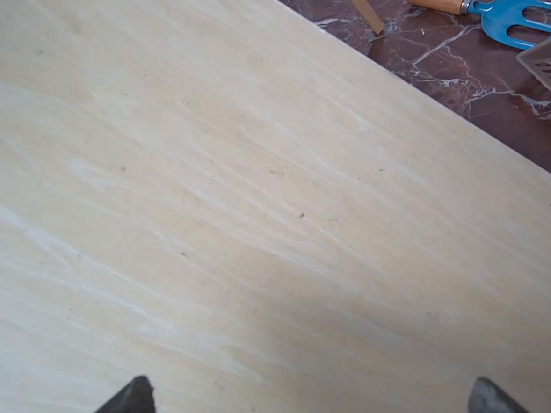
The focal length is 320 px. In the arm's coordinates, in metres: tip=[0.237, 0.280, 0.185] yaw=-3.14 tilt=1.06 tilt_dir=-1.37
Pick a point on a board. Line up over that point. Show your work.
Board: at (185, 201)
Where the gripper would land: (361, 404)
Gap right in the picture ≈ -0.063 m
Gap up in the picture ≈ 0.076 m
Picture right, in the arm's axes = (cos(yaw), sin(yaw)) = (cos(-3.14), sin(-3.14)) = (-1.000, -0.002)
Picture up, in the arm's axes = (-sin(yaw), cos(yaw)) = (0.002, -1.000)
Move = gap right * picture right + gap up * picture up = -0.063 * (-1.000, -0.002) + 0.076 * (0.002, -1.000) = (0.063, -0.076) m
New position = tip + move = (0.237, 0.280) + (0.063, -0.076) = (0.300, 0.204) m
Length of the move = sqrt(0.063^2 + (-0.076)^2) = 0.099 m
Already lined up (within 0.02 m)? 0.099 >= 0.02, so no
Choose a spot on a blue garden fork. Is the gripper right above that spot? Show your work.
Blue garden fork: at (500, 14)
Where the gripper would land: (361, 404)
Gap right in the picture ≈ 0.181 m
Gap up in the picture ≈ 0.374 m
Picture right, in the arm's axes = (cos(yaw), sin(yaw)) = (cos(-3.14), sin(-3.14)) = (-1.000, -0.002)
Picture up, in the arm's axes = (-sin(yaw), cos(yaw)) = (0.002, -1.000)
Move = gap right * picture right + gap up * picture up = 0.181 * (-1.000, -0.002) + 0.374 * (0.002, -1.000) = (-0.180, -0.374) m
New position = tip + move = (0.237, 0.280) + (-0.180, -0.374) = (0.057, -0.094) m
Length of the move = sqrt((-0.180)^2 + (-0.374)^2) = 0.415 m
Lined up (within 0.02 m)? 0.415 >= 0.02, so no
